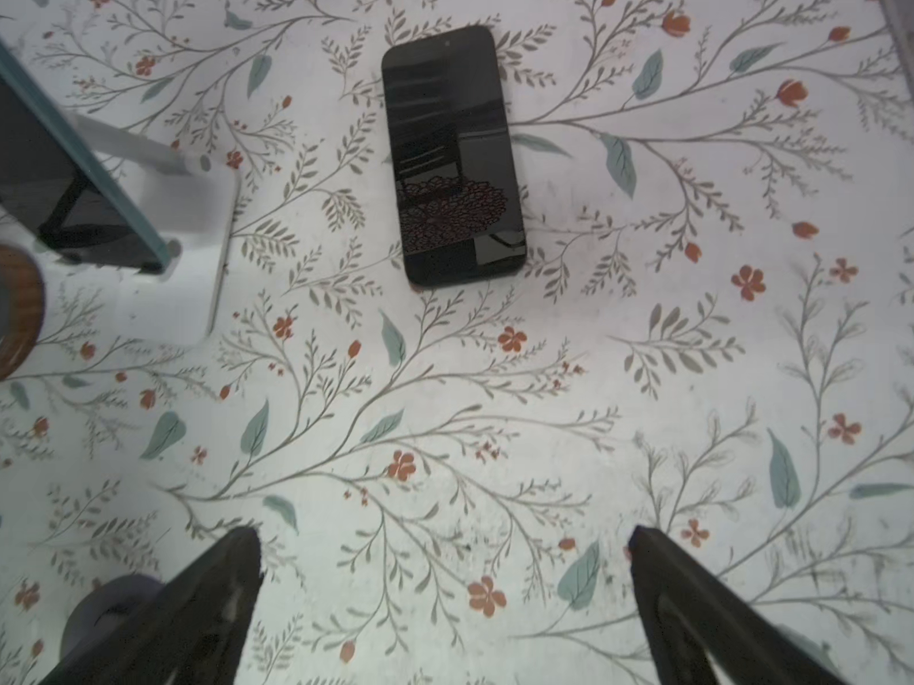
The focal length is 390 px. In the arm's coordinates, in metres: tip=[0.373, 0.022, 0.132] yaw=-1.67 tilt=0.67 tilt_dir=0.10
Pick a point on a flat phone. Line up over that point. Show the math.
Flat phone: at (454, 156)
Going straight down, the gripper lands at: (477, 470)
Error right in the picture ≈ -0.010 m
Error up in the picture ≈ 0.169 m
Picture right, in the arm's axes = (cos(yaw), sin(yaw)) = (cos(-1.67), sin(-1.67)) = (-0.099, -0.995)
Picture up, in the arm's axes = (-sin(yaw), cos(yaw)) = (0.995, -0.099)
Move = error right × picture right + error up × picture up = -0.010 × (-0.099, -0.995) + 0.169 × (0.995, -0.099) = (0.169, -0.007) m
New position = tip + move = (0.373, 0.022) + (0.169, -0.007) = (0.542, 0.015) m
Distance to move = √(0.169² + (-0.007)²) = 0.169 m
Lined up before moving (within 0.02 m)? 0.169 ≥ 0.02, so no
